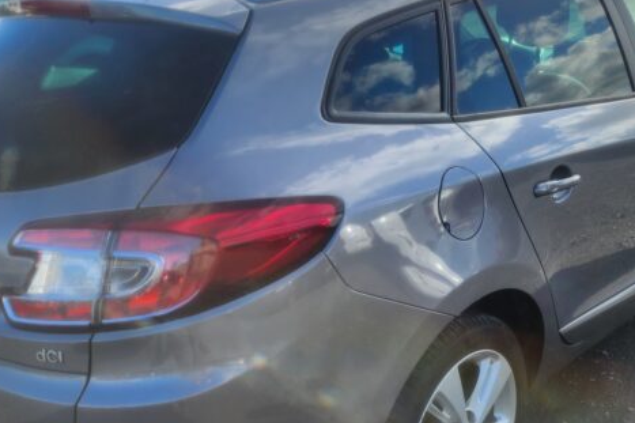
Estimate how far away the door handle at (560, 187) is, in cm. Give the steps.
Edge pixels: (533, 192), (580, 182)
Actual span ≈ 12.4 cm
Span in the image = sqrt((580 - 533)^2 + (192 - 182)^2) = 48 px
Focal length ≈ 750 px
Distance = focal length * actual span / span in the image = 750 * 12.4 / 48 = 193.8 cm
